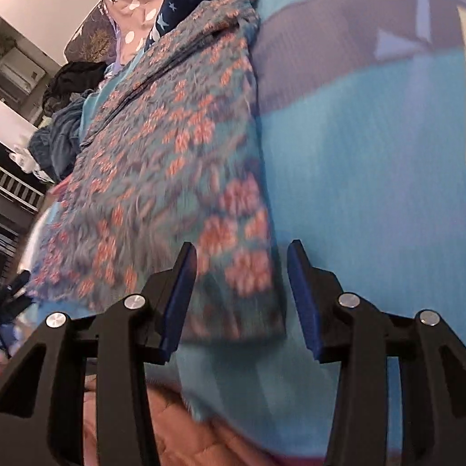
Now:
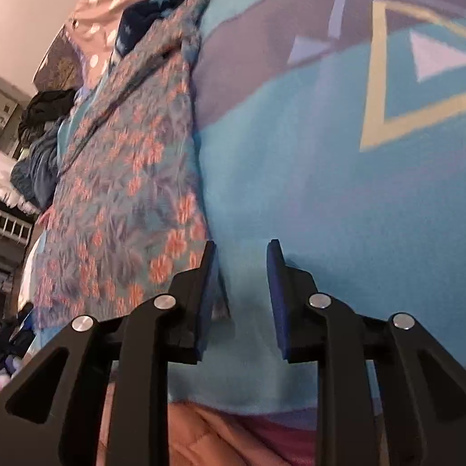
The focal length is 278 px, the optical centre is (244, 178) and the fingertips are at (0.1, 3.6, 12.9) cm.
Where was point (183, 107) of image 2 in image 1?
[246, 84]
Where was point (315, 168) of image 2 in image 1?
[418, 178]
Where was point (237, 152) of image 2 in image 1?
[317, 145]
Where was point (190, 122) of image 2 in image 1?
[254, 102]
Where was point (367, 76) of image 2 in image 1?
out of view
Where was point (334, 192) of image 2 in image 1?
[440, 210]
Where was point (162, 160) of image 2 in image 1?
[213, 140]
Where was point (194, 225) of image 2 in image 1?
[255, 220]
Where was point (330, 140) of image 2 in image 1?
[434, 149]
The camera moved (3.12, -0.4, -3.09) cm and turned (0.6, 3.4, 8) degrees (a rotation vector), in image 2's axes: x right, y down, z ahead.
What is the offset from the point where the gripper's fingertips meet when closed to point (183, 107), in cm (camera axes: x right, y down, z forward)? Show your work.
Match in image 1: (246, 84)
Lens distortion: small
Corrected for the turn = (246, 84) rotated by (-0.6, -3.4, -8) degrees = (217, 89)
Shift in x = 217 - 183 = 34 px
Pixels from centre = 217 - 244 = -27 px
Depth = (focal length · move right - pixels from centre · move ahead) / shift = (278 · 3.12 - (-27) · (-3.09)) / 34 = (867.36 - 83.43) / 34 = 783.93 / 34 = 23.1 cm
Right of the camera ≈ -5.3 cm
Down from the camera ≈ -6.2 cm
Offset = (right, down, depth) - fingertips = (-5.3, -6.2, 23.1) - (0.1, 3.6, 12.9) = (-5.4, -9.8, 10.2) cm
Between the fingers? no
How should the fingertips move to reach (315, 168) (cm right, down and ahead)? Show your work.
Match in image 1: (418, 178)
Lens distortion: too large to triangulate
Estimated depth ≈ 14.0 cm
Right of the camera = (x - centre x) · depth / focal length = (315 - 244) · 14.0 / 278 = 3.6 cm
Down from the camera = (y - centre y) · depth / focal length = (168 - 178) · 14.0 / 278 = -0.5 cm
Offset = (right, down, depth) - fingertips = (3.6, -0.5, 14.0) - (0.1, 3.6, 12.9) = (3.5, -4.1, 1.1) cm
Between the fingers? no
